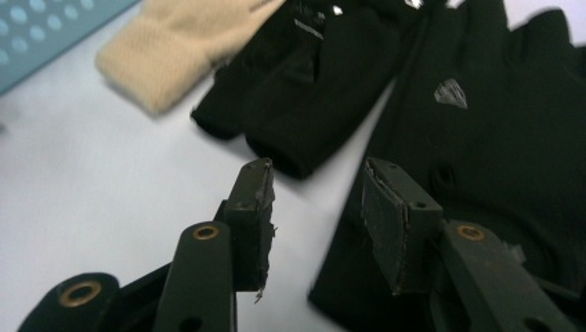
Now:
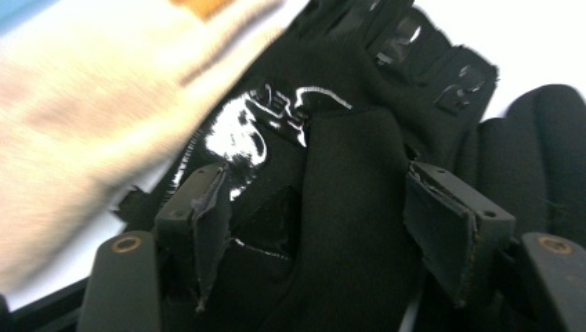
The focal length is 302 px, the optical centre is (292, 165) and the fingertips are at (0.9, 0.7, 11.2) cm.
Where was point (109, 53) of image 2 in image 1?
out of view
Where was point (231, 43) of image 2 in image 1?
out of view
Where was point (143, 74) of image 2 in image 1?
[228, 3]
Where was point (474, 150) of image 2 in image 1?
[426, 22]
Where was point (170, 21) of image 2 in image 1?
out of view
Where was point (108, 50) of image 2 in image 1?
out of view
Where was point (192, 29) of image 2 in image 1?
out of view
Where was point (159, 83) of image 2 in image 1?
[238, 8]
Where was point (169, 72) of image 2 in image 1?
[243, 3]
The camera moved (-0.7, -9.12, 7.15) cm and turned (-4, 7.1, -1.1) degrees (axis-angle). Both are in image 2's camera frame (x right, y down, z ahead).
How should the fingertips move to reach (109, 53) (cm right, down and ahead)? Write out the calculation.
Same point in image 1: out of view, so can't triangulate
Estimated depth ~ 12.0 cm
Right of the camera = (x - centre x) * depth / focal length = (109 - 292) * 12.0 / 302 = -7.3 cm
Down from the camera = (y - centre y) * depth / focal length = (53 - 165) * 12.0 / 302 = -4.5 cm
From the fingertips = (right, down, depth) - fingertips = (-7.3, -4.5, 12.0) - (0.9, 0.7, 11.2) = (-8.2, -5.2, 0.8) cm
Between the fingers? no
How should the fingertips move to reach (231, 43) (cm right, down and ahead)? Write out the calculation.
Same point in image 1: out of view, so can't triangulate
Estimated depth ~ 14.1 cm
Right of the camera = (x - centre x) * depth / focal length = (231 - 292) * 14.1 / 302 = -2.8 cm
Down from the camera = (y - centre y) * depth / focal length = (43 - 165) * 14.1 / 302 = -5.7 cm
From the fingertips = (right, down, depth) - fingertips = (-2.8, -5.7, 14.1) - (0.9, 0.7, 11.2) = (-3.7, -6.4, 2.9) cm
Between the fingers? no
